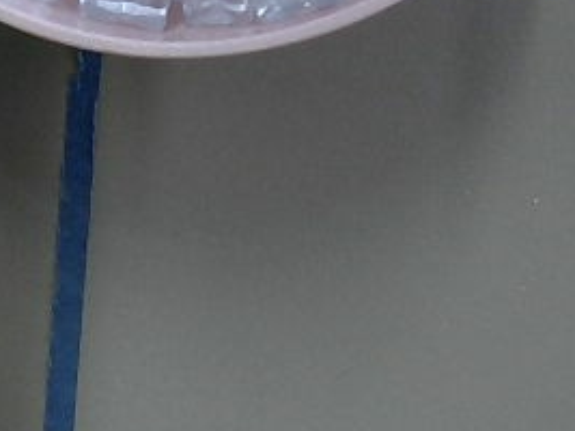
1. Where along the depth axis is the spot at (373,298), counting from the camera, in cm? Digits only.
33.4
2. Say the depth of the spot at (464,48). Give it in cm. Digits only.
33.2
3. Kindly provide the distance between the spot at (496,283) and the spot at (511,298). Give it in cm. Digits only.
0.7
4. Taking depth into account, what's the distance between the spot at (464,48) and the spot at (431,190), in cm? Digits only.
4.6
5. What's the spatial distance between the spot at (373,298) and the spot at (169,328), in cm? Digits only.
6.9
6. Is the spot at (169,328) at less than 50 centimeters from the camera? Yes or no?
Yes.
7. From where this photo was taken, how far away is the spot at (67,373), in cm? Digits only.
32.9
